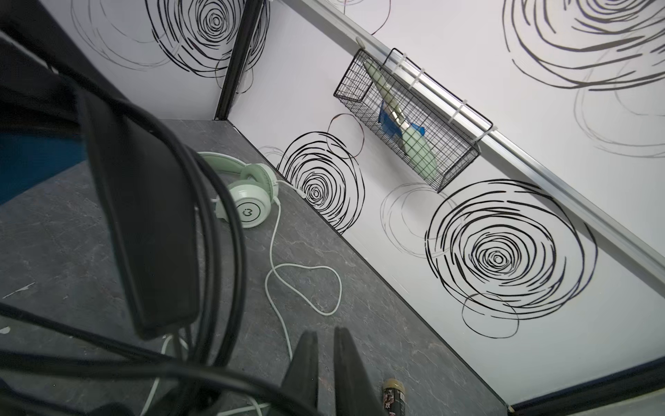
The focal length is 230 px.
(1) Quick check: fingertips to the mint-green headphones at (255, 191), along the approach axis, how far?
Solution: 369 mm
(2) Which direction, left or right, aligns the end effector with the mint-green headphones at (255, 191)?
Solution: left
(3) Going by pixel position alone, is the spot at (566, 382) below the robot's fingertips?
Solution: yes
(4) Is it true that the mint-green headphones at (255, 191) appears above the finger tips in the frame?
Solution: yes
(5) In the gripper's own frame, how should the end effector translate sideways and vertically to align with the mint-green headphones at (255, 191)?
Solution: 136 mm left; 98 mm down
